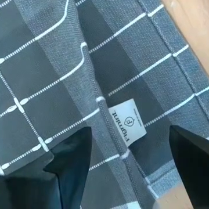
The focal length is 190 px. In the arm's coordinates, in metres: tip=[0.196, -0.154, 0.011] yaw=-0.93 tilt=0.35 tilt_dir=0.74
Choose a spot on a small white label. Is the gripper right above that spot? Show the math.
Small white label: at (126, 121)
Where the gripper would land: (130, 132)
Offset right in the image ≈ -0.003 m
Offset up in the image ≈ 0.008 m
Image right, in the arm's axes = (cos(yaw), sin(yaw)) = (cos(-0.93), sin(-0.93)) = (0.598, -0.802)
Image up, in the arm's axes = (-sin(yaw), cos(yaw)) = (0.802, 0.598)
Move = offset right × image right + offset up × image up = -0.003 × (0.598, -0.802) + 0.008 × (0.802, 0.598) = (0.005, 0.007) m
Goal = tip + move = (0.196, -0.154) + (0.005, 0.007) = (0.201, -0.147) m
Length of the move = √(0.005² + 0.007²) = 0.009 m
Lined up (within 0.02 m)? 0.009 < 0.02, so yes
